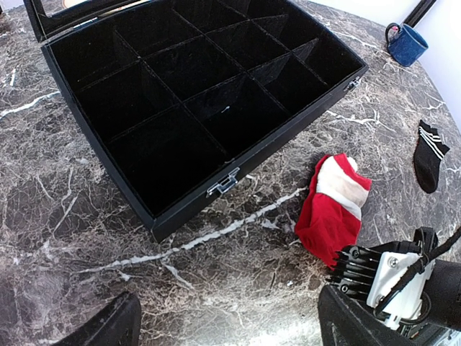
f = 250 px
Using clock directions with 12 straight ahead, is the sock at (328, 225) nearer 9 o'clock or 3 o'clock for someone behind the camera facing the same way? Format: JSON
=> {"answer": "3 o'clock"}
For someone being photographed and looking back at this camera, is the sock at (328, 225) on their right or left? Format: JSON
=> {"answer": "left"}
